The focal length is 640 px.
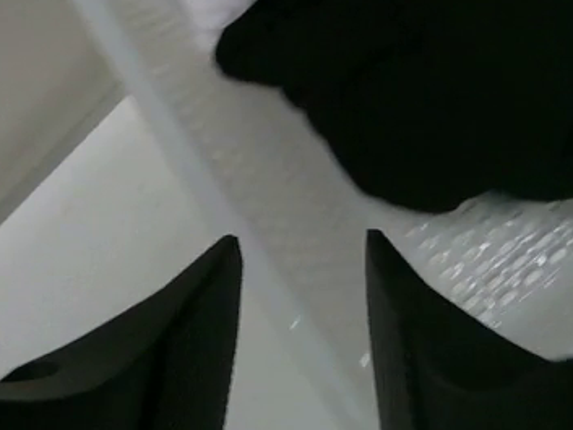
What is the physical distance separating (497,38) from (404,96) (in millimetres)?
49

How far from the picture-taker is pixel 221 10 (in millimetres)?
332

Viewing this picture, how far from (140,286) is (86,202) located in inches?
3.26

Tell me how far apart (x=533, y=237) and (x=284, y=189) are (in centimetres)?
12.7

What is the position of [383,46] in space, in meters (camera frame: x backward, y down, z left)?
(-0.294, -0.080, -0.046)

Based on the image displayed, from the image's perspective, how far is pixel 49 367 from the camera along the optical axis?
0.081m

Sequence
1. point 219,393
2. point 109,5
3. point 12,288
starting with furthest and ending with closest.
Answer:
1. point 12,288
2. point 109,5
3. point 219,393

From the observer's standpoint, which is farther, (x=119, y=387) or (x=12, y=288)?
(x=12, y=288)

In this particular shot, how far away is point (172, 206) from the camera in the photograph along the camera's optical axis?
0.428m

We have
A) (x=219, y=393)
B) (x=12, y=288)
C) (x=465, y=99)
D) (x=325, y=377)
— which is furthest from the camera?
(x=12, y=288)

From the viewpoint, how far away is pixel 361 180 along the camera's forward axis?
32.6 centimetres

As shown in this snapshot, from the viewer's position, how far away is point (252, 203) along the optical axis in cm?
27.9

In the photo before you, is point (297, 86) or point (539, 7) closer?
point (539, 7)

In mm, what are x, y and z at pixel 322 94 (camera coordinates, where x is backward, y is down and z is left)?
(-315, -60, -18)

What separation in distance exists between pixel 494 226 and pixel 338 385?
135 millimetres

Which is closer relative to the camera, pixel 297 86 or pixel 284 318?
pixel 284 318

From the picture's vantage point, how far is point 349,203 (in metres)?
0.363

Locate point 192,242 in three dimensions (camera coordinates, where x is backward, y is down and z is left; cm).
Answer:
(-41.4, 1.7, 6.0)

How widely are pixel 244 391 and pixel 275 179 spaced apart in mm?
138

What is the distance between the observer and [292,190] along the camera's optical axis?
0.320m

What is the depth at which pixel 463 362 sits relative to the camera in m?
0.076

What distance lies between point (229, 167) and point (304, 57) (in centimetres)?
6.9

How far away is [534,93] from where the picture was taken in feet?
0.869
